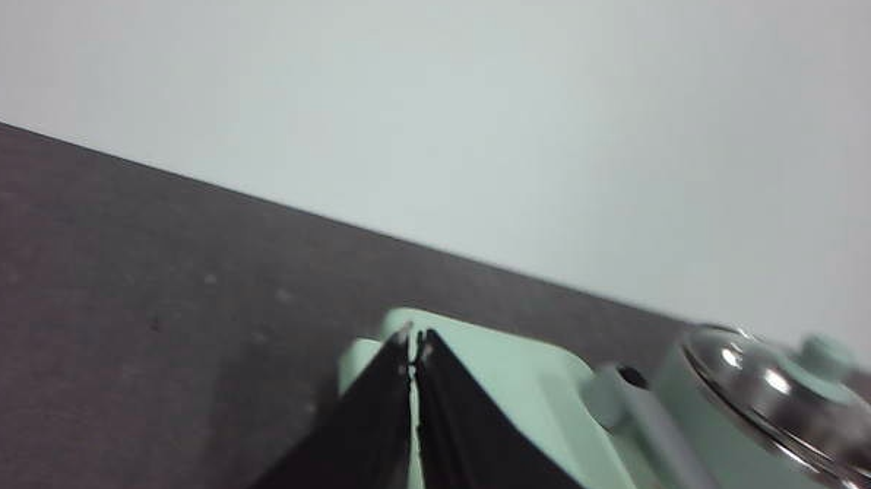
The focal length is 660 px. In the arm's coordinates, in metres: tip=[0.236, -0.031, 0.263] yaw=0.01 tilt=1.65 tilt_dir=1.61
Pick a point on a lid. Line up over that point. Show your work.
Lid: pixel (785, 393)
Where the gripper would land: below the image
Offset right in the image ~ 0.283 m
Offset up in the image ~ 0.269 m
Image right, in the arm's axes = (cos(yaw), sin(yaw)) = (cos(0.01), sin(0.01)) = (1.000, 0.010)
Image up, in the arm's axes = (-sin(yaw), cos(yaw)) = (-0.010, 1.000)
Move = offset right * image right + offset up * image up = 0.283 * (1.000, 0.010) + 0.269 * (-0.010, 1.000) = (0.280, 0.272) m
Goal = tip + move = (0.236, -0.031) + (0.280, 0.272) = (0.516, 0.241) m
Length of the move = sqrt(0.280**2 + 0.272**2) = 0.390 m
Lined up already (within 0.02 m)? 0.390 >= 0.02, so no
